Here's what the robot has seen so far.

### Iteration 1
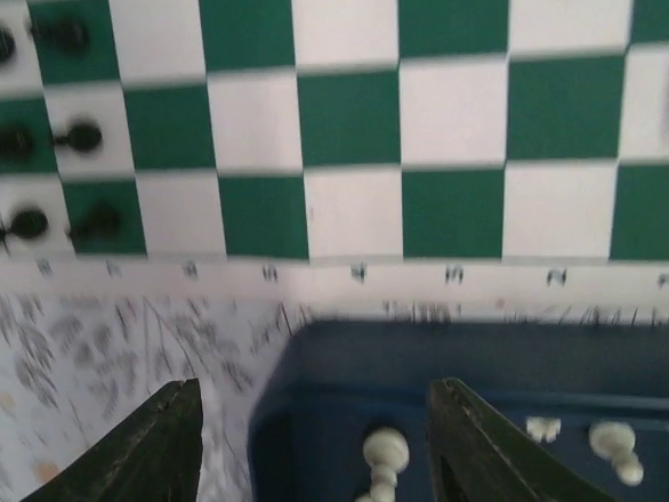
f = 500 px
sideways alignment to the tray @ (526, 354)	74 millimetres to the right.

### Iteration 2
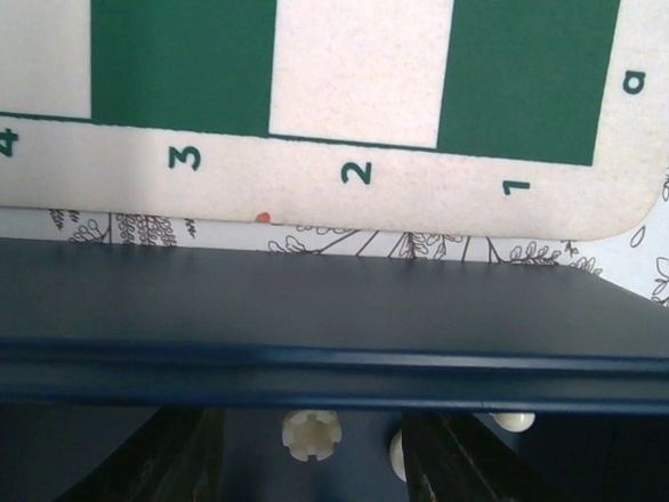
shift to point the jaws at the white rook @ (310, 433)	0 millimetres to the left and 1 millimetre down.
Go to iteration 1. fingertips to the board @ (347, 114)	119 millimetres.
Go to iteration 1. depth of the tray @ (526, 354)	170 millimetres.
